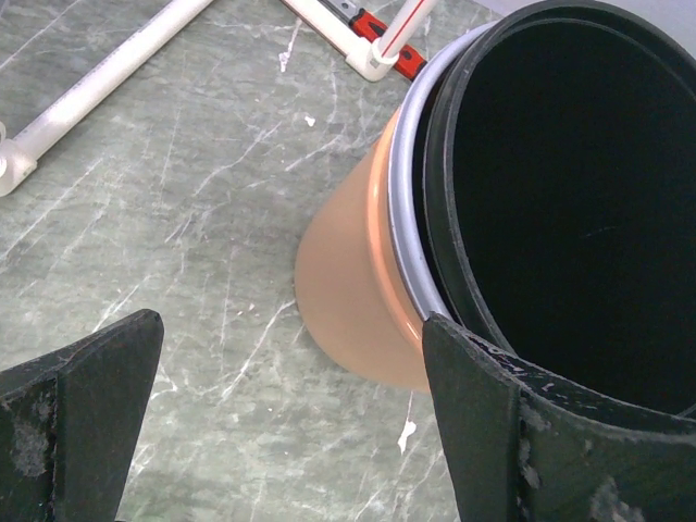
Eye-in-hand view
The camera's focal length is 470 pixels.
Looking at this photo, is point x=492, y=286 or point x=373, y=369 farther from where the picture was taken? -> point x=492, y=286
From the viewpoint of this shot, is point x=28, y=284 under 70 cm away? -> yep
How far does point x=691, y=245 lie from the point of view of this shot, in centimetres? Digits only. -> 33.1
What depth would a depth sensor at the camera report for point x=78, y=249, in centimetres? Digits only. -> 41.6
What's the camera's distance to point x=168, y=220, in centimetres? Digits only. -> 45.3
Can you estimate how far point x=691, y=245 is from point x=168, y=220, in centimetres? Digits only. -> 42.6
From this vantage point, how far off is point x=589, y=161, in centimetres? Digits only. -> 36.9
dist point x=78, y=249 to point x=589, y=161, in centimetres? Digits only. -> 44.0
